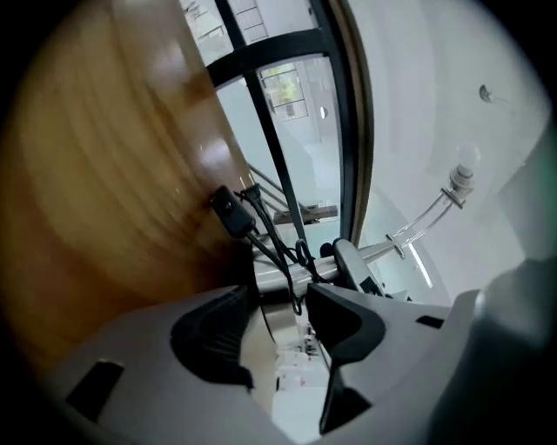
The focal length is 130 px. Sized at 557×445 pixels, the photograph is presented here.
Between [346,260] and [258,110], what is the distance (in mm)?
337

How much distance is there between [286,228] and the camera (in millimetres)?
2293

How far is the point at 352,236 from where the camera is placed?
0.47 m

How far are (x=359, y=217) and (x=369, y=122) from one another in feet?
0.95

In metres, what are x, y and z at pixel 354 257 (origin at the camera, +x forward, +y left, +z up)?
(0.147, -0.094, -0.044)

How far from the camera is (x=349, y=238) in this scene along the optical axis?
492 mm

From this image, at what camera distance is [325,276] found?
0.523ft

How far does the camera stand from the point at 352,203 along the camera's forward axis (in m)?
0.37

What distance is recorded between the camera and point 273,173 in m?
1.81

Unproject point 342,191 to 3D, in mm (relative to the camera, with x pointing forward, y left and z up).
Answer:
(369, -192, 93)

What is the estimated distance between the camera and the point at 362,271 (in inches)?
5.43

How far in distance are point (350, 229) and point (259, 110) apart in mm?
469

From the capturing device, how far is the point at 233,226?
126mm

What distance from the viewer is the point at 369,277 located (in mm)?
134

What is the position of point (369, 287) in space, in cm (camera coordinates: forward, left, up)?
(12.8, -10.7, -7.7)

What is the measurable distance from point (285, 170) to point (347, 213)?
9.63 inches
